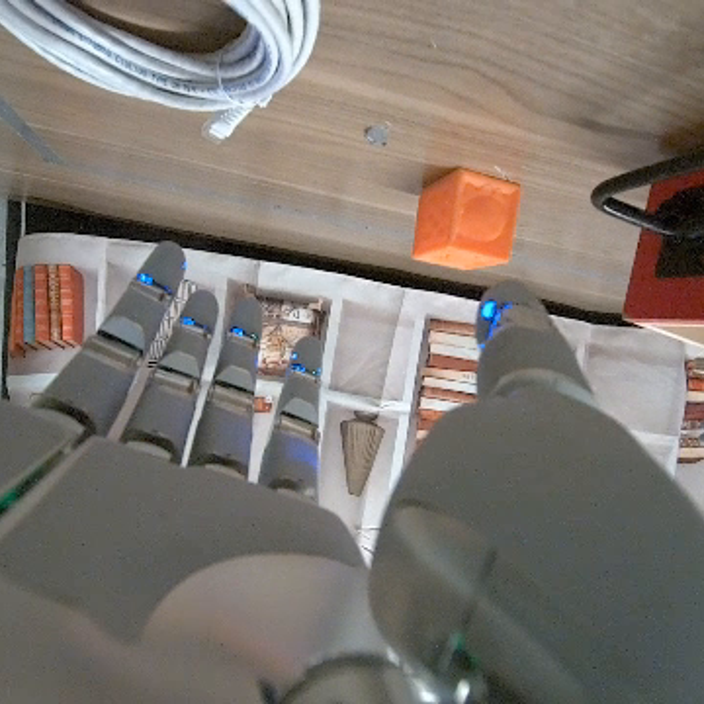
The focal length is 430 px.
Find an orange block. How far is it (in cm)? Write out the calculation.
Pixel: (468, 204)
Edges: (419, 212), (515, 228)
Size in pixels = √((515 − 419)² + (228 − 212)²) = 97 px
Actual size ≈ 7.1 cm
Depth = focal length × actual size ÷ size in pixels = 430 × 7.1 ÷ 97 = 31.5 cm
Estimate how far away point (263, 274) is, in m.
0.68
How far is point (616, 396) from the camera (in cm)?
81.8
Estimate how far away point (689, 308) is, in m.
0.23
